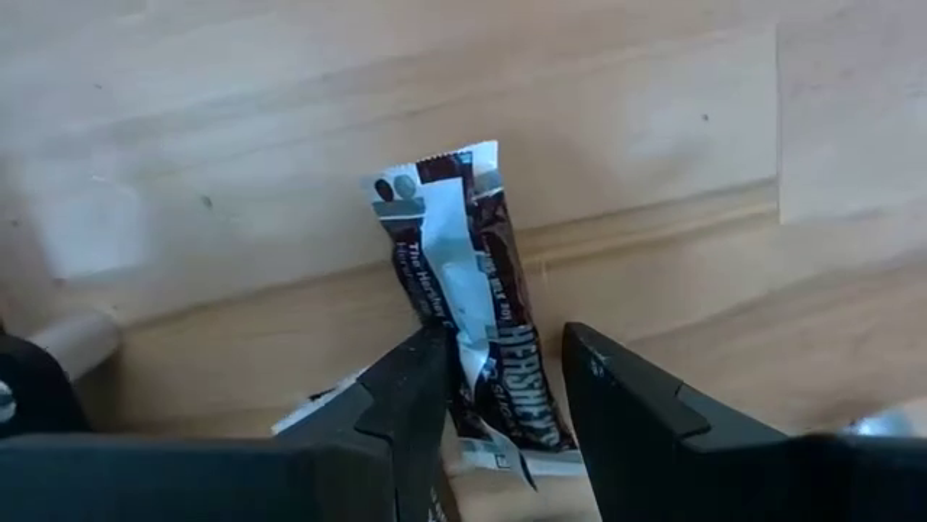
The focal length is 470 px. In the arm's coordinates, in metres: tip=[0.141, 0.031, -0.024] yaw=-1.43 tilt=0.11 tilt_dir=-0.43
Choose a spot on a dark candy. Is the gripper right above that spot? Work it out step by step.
Dark candy: at (485, 326)
Going straight down, the gripper lands at: (510, 346)
Error right in the image ≈ -0.007 m
Error up in the image ≈ 0.010 m
Image right, in the arm's axes = (cos(yaw), sin(yaw)) = (cos(-1.43), sin(-1.43)) = (0.140, -0.990)
Image up, in the arm's axes = (-sin(yaw), cos(yaw)) = (0.990, 0.140)
Move = error right × image right + error up × image up = -0.007 × (0.140, -0.990) + 0.010 × (0.990, 0.140) = (0.009, 0.008) m
Target = tip + move = (0.141, 0.031) + (0.009, 0.008) = (0.150, 0.039) m
Length of the move = √(0.009² + 0.008²) = 0.012 m
Lined up (within 0.02 m)? 0.012 < 0.02, so yes
